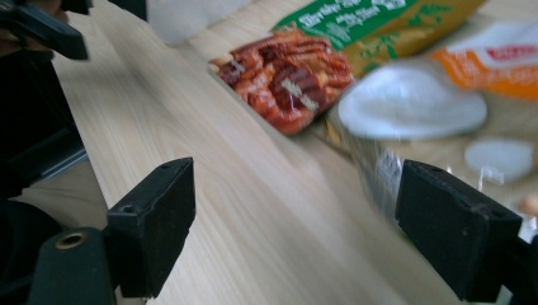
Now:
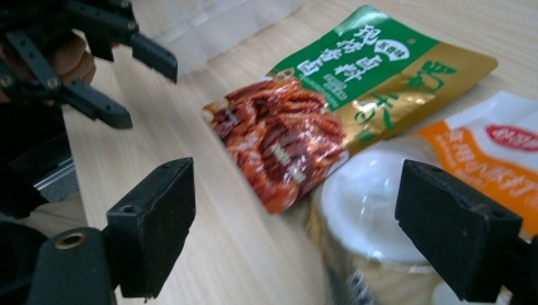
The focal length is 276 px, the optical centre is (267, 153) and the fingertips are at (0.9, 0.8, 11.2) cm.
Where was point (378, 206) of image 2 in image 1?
[398, 105]
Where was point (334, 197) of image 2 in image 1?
[351, 107]
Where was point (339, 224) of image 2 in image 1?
[360, 122]
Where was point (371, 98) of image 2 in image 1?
[374, 38]
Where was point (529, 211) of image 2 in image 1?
out of view
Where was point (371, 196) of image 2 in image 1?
[388, 99]
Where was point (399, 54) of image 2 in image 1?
[396, 4]
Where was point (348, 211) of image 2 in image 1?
[368, 112]
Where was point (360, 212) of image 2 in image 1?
[381, 110]
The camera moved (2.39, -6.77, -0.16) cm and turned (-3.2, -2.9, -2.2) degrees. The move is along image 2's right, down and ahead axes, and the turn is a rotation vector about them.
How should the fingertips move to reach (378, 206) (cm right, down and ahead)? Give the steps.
In image 1: (398, 105)
Lens distortion: small
With the camera's turn undone = (398, 105) rotated by (3.2, 2.9, 2.2) degrees = (419, 93)
Parallax in y = 93 - 206 = -113 px
Pixels from centre = 93 - 153 = -60 px
Depth = (focal length * move down - pixels from centre * move ahead) / parallax = (276 * (-6.77) - (-60) * (-0.16)) / (-113) = (-1868.52 - 9.6) / (-113) = -1878.12 / (-113) = 16.6 cm
Right of the camera = (x - centre x) * depth / focal length = (378 - 267) * 16.6 / 276 = 6.7 cm
Down from the camera = (y - centre y) * depth / focal length = (206 - 153) * 16.6 / 276 = 3.2 cm
From the fingertips = (right, down, depth) - fingertips = (6.7, 3.2, 16.6) - (0.9, 0.8, 11.2) = (5.8, 2.4, 5.4) cm
Would the fingertips close on that exact spot? no
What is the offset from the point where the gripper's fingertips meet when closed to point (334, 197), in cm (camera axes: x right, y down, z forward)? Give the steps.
In image 1: (351, 107)
Lens distortion: small
With the camera's turn undone = (351, 107) rotated by (3.2, 2.9, 2.2) degrees = (370, 94)
Parallax in y = 94 - 197 = -103 px
Pixels from centre = 94 - 153 = -59 px
Depth = (focal length * move down - pixels from centre * move ahead) / parallax = (276 * (-6.77) - (-59) * (-0.16)) / (-103) = (-1868.52 - 9.44) / (-103) = -1877.96 / (-103) = 18.2 cm
Right of the camera = (x - centre x) * depth / focal length = (334 - 267) * 18.2 / 276 = 4.4 cm
Down from the camera = (y - centre y) * depth / focal length = (197 - 153) * 18.2 / 276 = 2.9 cm
From the fingertips = (right, down, depth) - fingertips = (4.4, 2.9, 18.2) - (0.9, 0.8, 11.2) = (3.5, 2.1, 7.0) cm
Would the fingertips close on that exact spot? no
